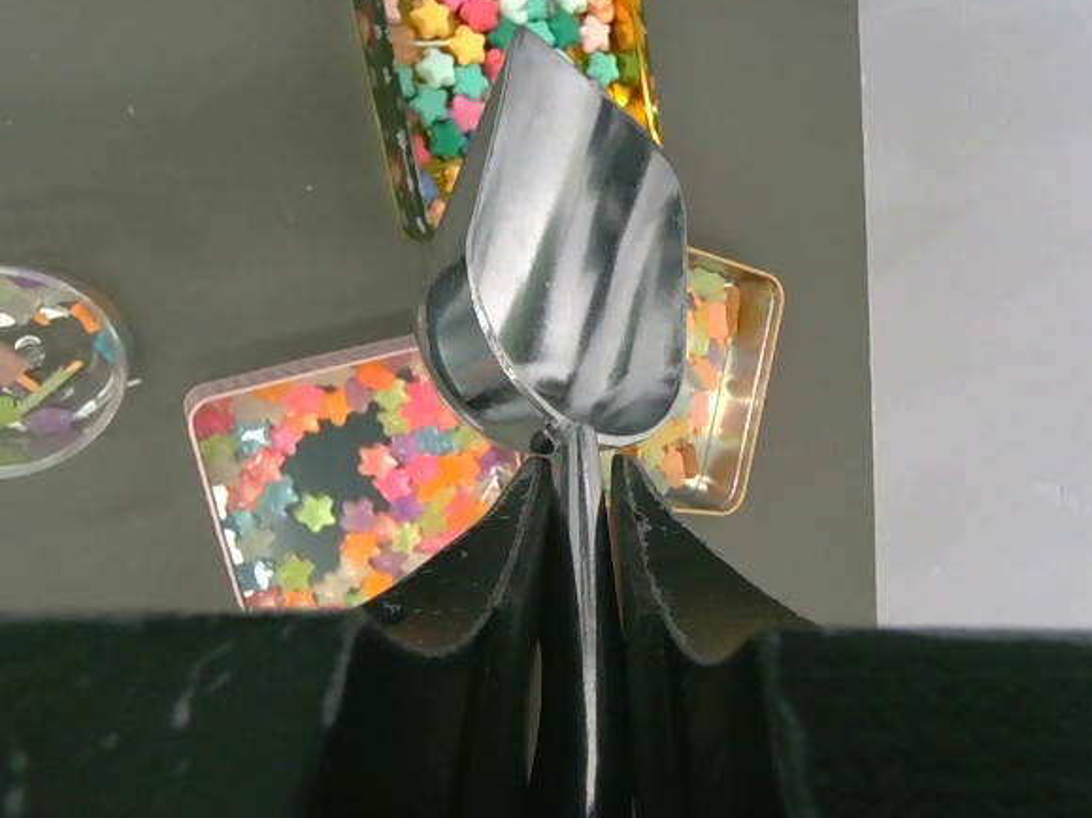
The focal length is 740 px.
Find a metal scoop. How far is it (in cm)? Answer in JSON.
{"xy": [555, 300], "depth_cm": 14.3}
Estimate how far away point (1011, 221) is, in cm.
56.1
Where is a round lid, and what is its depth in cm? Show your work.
Location: (65, 374)
Endpoints: (64, 281), (64, 458)
Span in the image = 458 - 281 = 177 px
Real span ≈ 8.9 cm
Depth = focal length · real span / span in the image = 740 · 8.9 / 177 = 37.2 cm
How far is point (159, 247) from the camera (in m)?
0.392
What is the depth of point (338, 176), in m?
0.434
